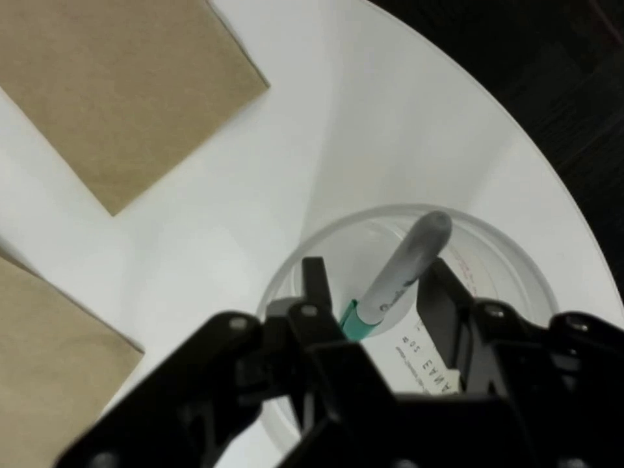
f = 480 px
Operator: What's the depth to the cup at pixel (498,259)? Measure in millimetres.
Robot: 254
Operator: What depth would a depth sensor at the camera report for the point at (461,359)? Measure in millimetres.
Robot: 137
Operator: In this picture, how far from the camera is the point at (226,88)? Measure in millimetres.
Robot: 229
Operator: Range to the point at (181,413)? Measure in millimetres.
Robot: 88
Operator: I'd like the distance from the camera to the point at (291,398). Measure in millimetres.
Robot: 122
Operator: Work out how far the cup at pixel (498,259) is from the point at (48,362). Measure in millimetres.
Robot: 241
